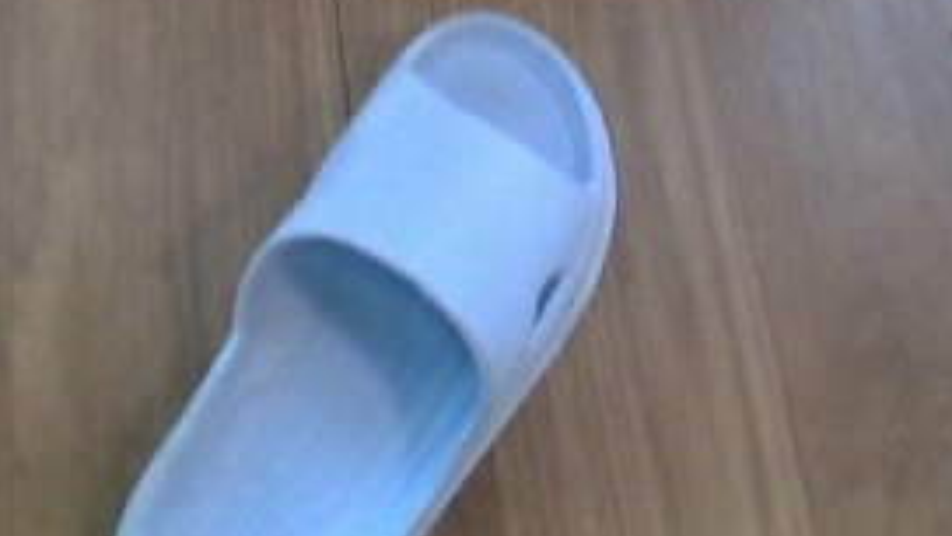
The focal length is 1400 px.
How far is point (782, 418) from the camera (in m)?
0.50
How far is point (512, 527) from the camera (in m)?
0.48
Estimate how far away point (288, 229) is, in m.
0.47
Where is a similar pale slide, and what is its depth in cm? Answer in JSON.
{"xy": [414, 296], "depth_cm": 49.3}
